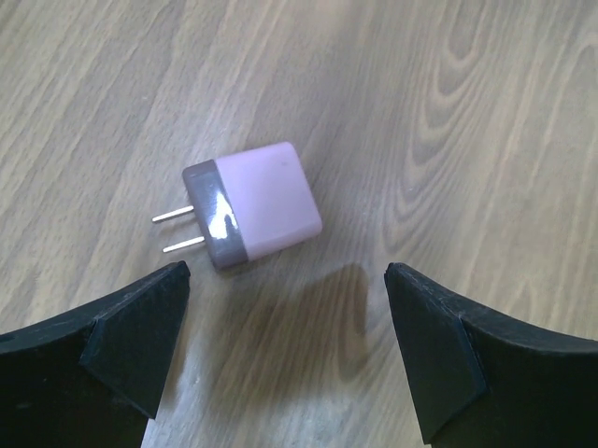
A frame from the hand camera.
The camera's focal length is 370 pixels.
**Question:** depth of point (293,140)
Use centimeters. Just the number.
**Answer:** 17.0

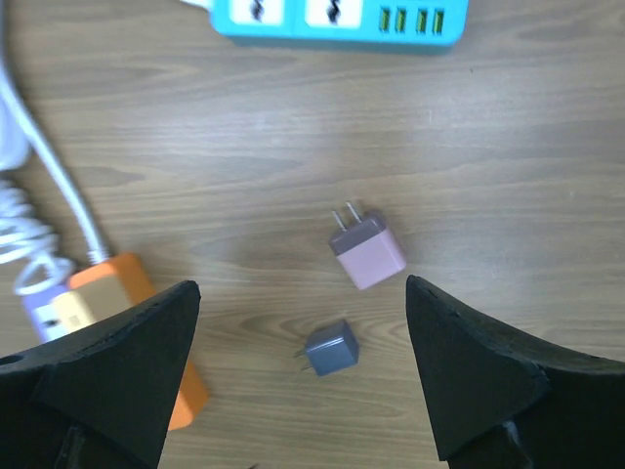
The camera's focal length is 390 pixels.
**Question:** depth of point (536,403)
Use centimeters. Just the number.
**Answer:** 6.2

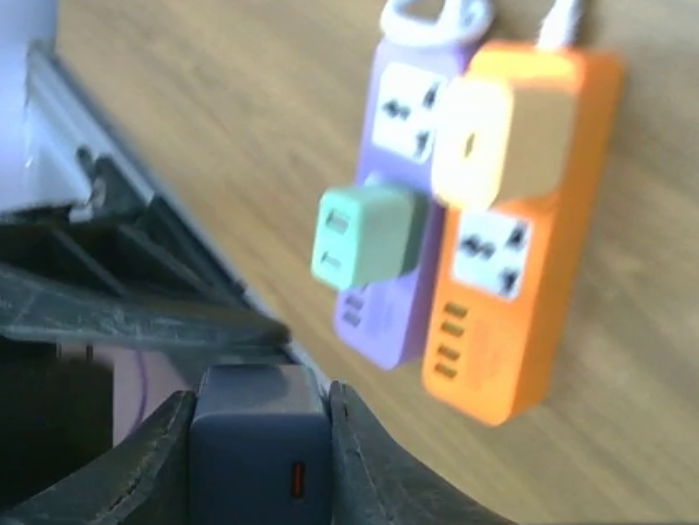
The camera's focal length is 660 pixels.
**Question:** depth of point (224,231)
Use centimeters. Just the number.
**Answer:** 48.8

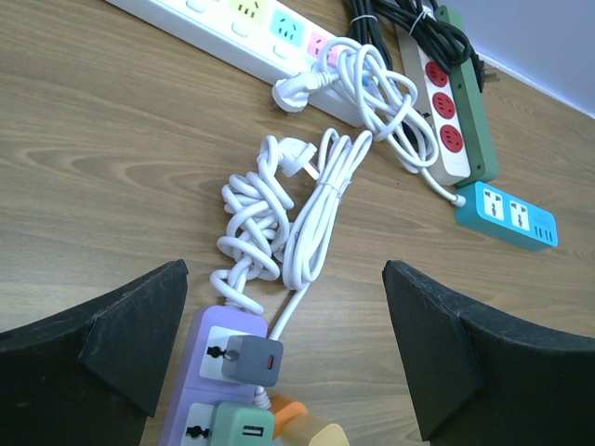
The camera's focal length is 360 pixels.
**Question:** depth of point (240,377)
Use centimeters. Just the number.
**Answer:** 21.9

